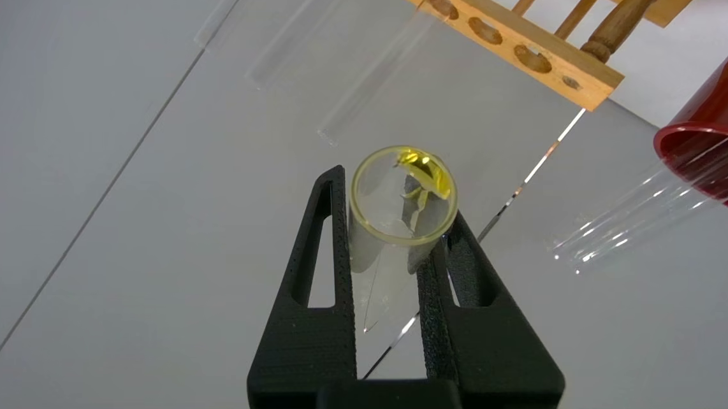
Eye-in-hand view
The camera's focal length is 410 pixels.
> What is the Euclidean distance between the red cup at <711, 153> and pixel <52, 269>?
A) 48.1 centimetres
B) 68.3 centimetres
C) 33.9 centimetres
B)
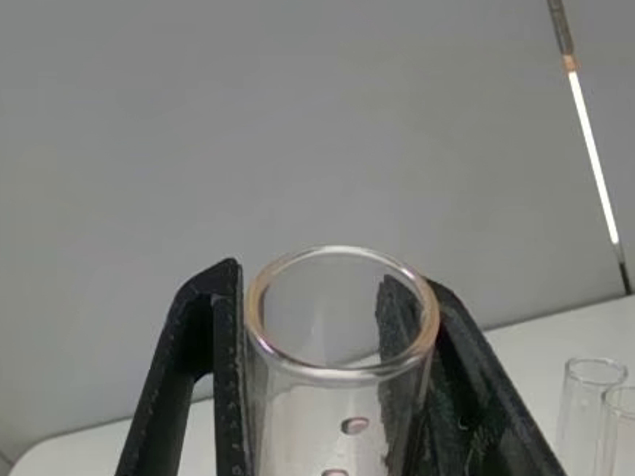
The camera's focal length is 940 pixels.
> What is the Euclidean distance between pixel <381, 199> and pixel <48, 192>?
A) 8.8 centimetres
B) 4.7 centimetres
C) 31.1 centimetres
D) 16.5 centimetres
D)
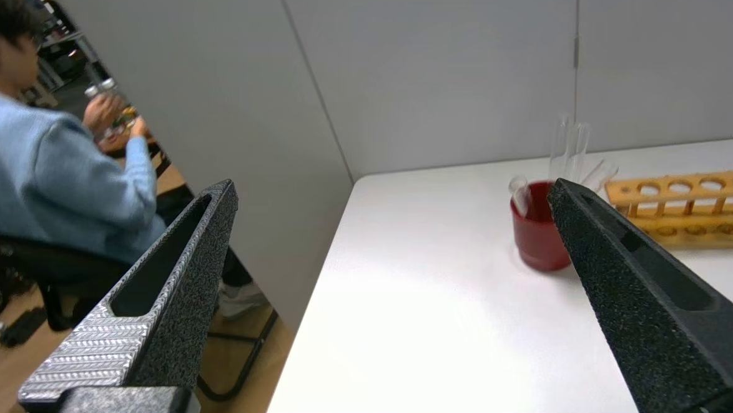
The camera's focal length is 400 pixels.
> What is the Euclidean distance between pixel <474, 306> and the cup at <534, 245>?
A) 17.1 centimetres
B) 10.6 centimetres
B)
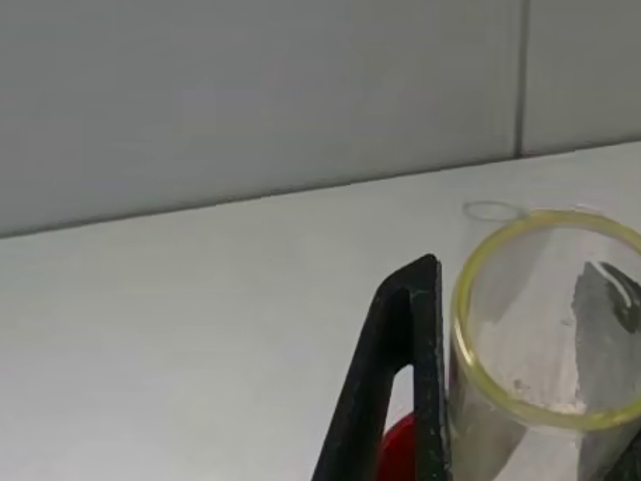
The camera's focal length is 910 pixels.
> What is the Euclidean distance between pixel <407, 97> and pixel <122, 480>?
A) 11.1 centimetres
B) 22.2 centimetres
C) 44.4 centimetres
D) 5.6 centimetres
B)
